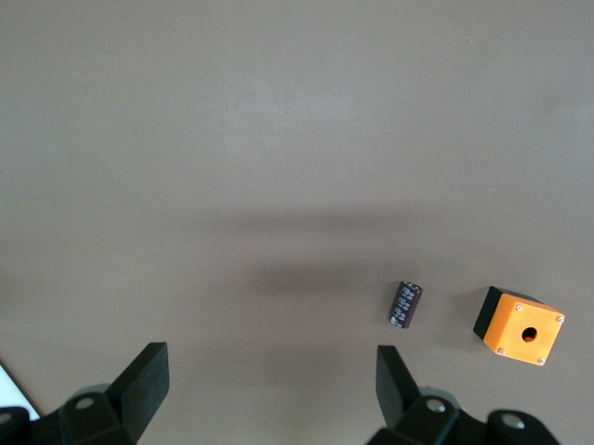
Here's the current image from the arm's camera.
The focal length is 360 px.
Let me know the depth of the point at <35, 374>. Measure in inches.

Approx. 21.6 in

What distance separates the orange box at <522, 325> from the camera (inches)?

Approx. 18.5 in

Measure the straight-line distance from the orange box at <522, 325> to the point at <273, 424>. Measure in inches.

Approx. 15.5 in

